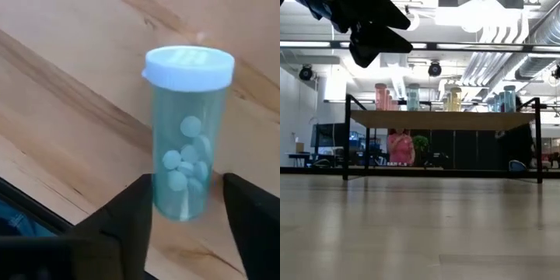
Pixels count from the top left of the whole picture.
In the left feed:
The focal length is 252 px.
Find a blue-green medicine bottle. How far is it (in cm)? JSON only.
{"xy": [187, 140], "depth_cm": 8.9}
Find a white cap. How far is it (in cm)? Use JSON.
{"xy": [189, 65], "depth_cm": 7.3}
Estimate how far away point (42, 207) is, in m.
0.159
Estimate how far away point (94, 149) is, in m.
0.121
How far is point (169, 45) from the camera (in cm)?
8.8
